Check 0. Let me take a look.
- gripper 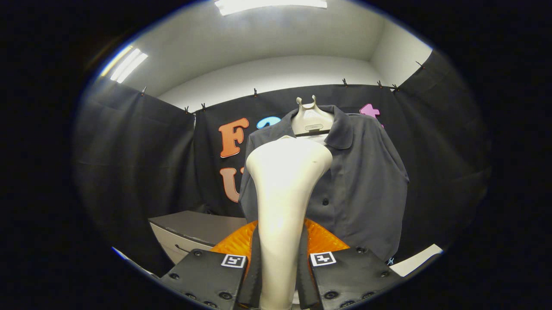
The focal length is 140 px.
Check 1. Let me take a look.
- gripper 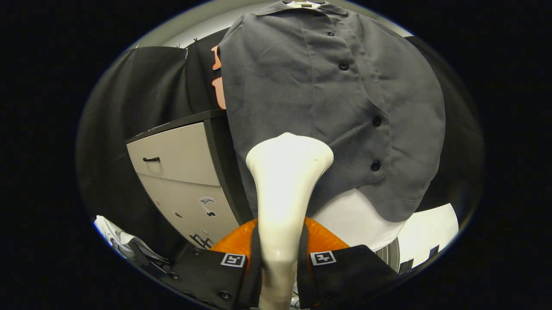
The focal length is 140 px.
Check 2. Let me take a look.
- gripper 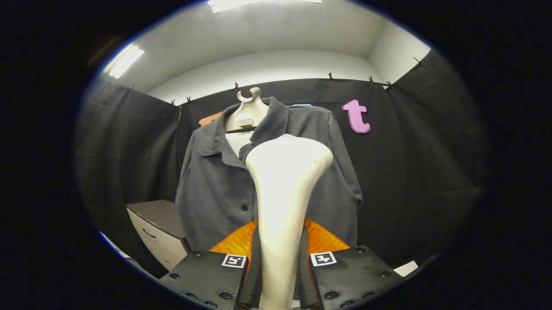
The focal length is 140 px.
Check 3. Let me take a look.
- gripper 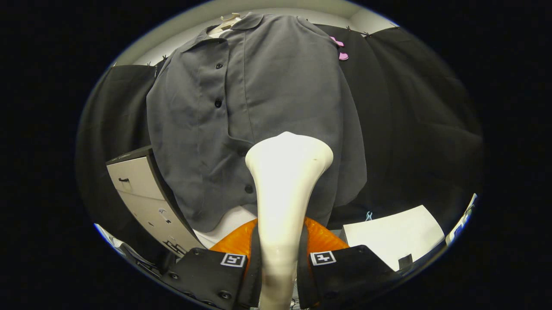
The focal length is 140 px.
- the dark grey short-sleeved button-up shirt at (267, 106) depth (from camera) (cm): 22.5
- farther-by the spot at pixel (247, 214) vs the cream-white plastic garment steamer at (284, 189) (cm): 17.5
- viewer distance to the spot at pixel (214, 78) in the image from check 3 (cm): 21.1
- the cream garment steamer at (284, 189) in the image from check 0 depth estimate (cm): 11.9
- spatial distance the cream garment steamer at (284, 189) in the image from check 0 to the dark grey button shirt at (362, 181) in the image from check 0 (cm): 27.9
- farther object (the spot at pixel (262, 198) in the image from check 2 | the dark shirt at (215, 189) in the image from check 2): dark shirt at (215, 189) in the image from check 2
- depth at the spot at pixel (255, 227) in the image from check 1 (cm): 11.3
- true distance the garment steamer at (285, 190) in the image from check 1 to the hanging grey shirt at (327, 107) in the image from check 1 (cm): 15.0
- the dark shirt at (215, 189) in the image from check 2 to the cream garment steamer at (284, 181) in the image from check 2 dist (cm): 25.0
